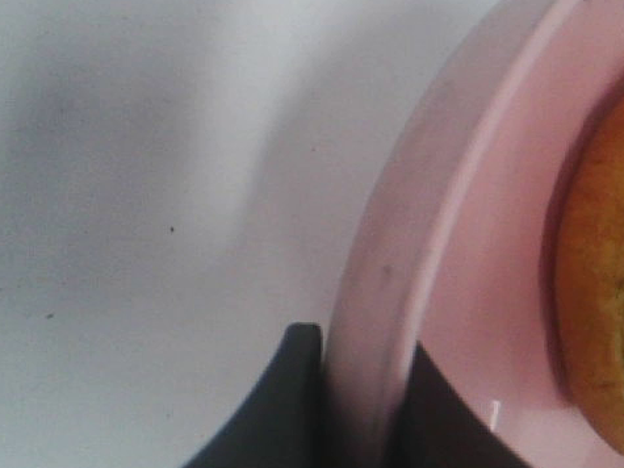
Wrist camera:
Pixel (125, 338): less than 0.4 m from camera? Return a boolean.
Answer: True
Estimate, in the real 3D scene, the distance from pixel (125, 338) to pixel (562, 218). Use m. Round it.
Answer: I'd say 0.11 m.
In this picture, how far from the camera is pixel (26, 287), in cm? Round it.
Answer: 14 cm.
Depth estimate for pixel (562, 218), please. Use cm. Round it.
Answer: About 15 cm from the camera.
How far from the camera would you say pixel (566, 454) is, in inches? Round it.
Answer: That's 6 in.
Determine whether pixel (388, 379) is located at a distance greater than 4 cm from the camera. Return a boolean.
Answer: True
